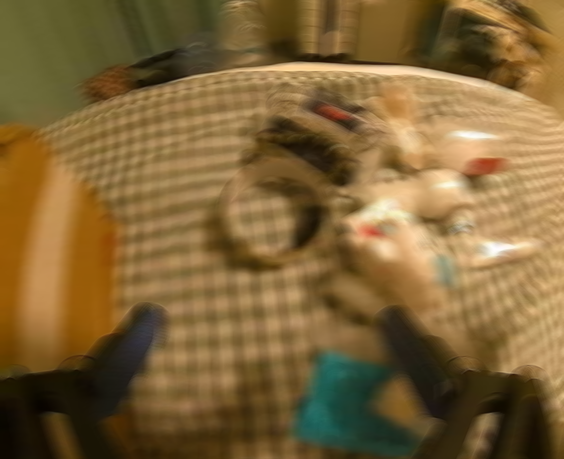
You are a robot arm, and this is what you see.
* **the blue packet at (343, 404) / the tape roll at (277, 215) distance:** 0.15m
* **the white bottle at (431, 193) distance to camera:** 0.20m
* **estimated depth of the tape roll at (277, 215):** 0.22m
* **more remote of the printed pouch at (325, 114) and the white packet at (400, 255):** the printed pouch
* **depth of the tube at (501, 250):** 0.20m
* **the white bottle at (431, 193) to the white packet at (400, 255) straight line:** 0.08m
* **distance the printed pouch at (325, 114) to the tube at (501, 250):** 0.22m
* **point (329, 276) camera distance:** 0.20m
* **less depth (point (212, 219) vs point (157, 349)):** point (157, 349)
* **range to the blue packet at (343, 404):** 0.15m
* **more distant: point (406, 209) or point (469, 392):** point (406, 209)
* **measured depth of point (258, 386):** 0.17m
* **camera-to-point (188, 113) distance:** 0.26m
